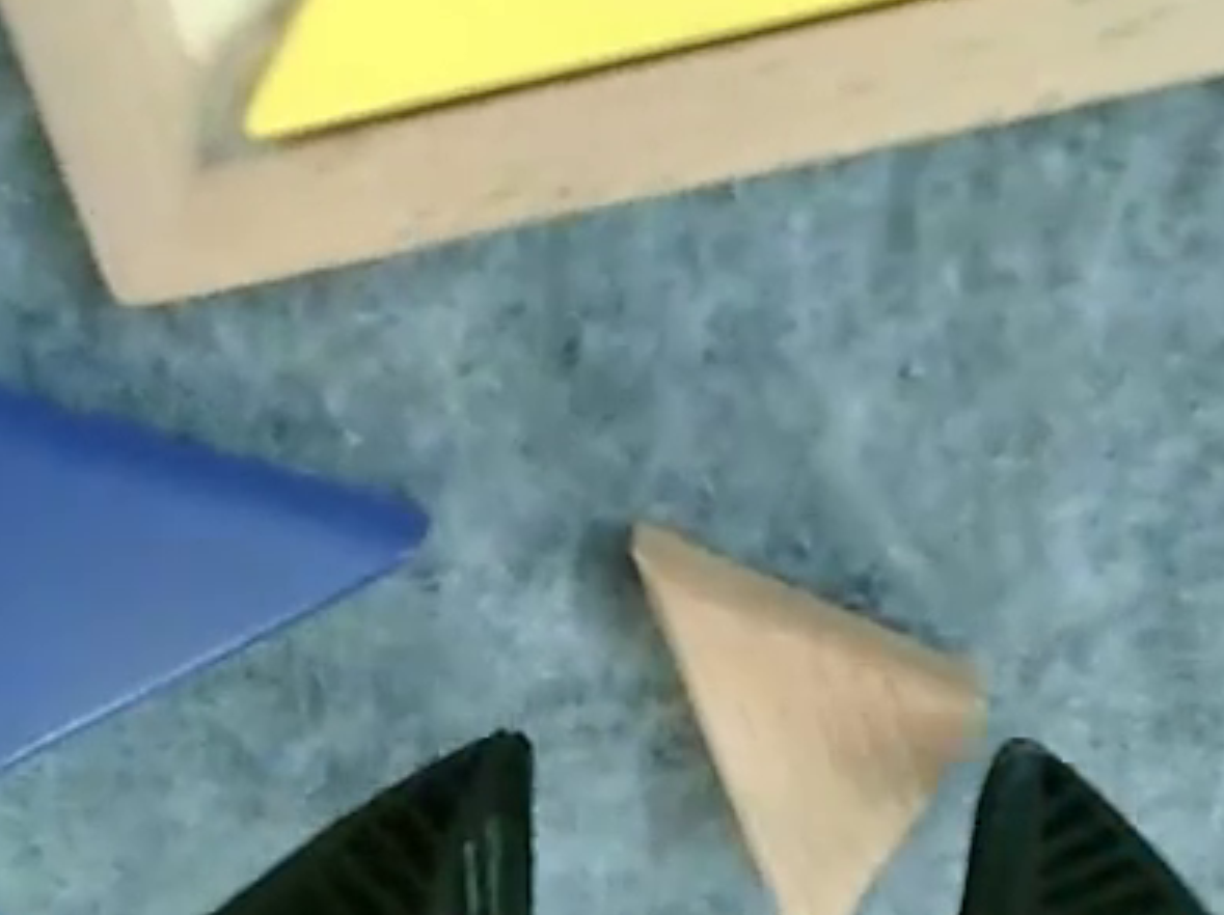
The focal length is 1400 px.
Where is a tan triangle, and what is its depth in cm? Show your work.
Pixel: (833, 723)
Opposite edges: (711, 755), (950, 657)
Apparent size = √((950 - 711)² + (755 - 657)²) = 258 px
Physical size ≈ 2.3 cm
Distance from the camera = focal length × physical size / apparent size = 1400 × 2.3 / 258 = 12.5 cm
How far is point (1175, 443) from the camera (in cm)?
12.2
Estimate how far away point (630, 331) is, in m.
0.121
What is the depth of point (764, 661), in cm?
12.2
